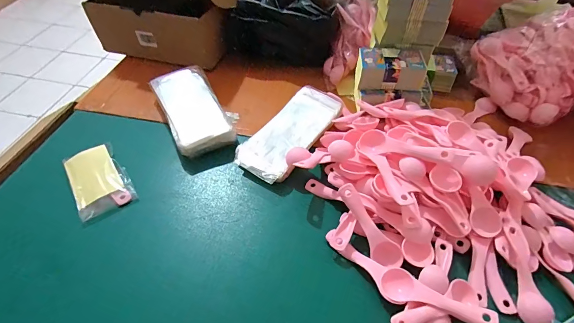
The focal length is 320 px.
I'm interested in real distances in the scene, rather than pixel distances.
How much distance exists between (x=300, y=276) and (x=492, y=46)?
50.9 cm

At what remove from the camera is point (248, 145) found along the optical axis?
487 mm

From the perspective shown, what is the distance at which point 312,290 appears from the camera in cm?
38.2

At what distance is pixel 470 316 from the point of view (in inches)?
12.60

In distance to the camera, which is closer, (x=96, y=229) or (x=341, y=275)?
(x=341, y=275)

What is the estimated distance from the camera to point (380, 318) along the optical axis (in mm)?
339

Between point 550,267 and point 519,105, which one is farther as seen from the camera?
point 519,105

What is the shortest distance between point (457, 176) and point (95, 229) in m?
0.47

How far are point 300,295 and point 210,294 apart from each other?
122 millimetres

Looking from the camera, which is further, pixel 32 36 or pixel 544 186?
pixel 32 36

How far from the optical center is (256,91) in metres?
0.59

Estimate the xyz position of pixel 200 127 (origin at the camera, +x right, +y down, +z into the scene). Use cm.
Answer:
(-13.0, -5.2, 47.8)

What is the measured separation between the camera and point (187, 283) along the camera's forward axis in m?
0.42

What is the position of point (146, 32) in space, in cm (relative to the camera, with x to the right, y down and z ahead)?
(-26.4, -24.2, 59.7)

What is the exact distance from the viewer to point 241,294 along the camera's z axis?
1.334 ft

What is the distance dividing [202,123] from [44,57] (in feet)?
7.80

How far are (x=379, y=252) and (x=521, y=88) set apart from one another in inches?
15.07

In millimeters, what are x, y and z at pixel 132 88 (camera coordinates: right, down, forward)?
(-291, -136, 597)

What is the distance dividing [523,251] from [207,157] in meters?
0.42

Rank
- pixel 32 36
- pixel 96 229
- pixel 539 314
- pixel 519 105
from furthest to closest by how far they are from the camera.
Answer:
pixel 32 36
pixel 519 105
pixel 96 229
pixel 539 314

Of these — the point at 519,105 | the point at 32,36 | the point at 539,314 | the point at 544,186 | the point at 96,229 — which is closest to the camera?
the point at 539,314

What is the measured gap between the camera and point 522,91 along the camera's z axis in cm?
52.5

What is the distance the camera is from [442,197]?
38.4 centimetres
